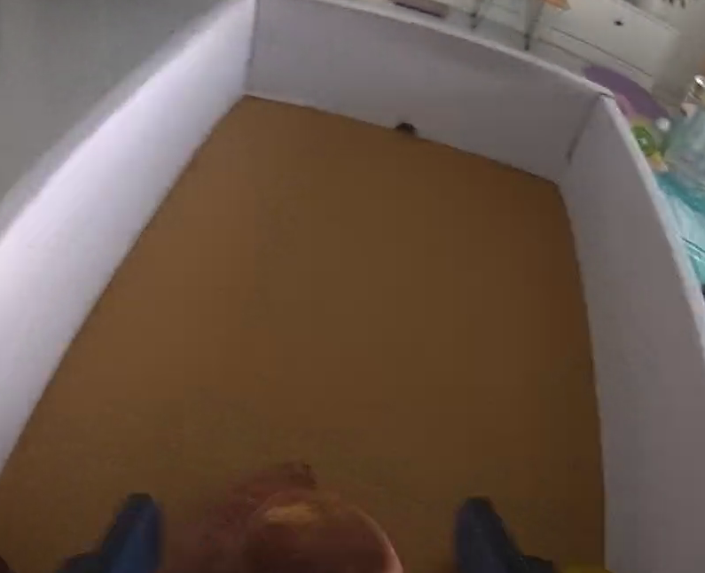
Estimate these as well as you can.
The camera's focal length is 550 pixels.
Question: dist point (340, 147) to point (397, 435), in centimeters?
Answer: 23.3

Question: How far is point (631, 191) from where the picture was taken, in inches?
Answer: 12.2

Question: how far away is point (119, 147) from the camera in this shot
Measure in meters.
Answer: 0.244

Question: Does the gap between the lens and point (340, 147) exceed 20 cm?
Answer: Yes

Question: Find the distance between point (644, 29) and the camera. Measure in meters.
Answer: 2.247

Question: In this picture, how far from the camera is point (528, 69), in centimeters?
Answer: 38.9

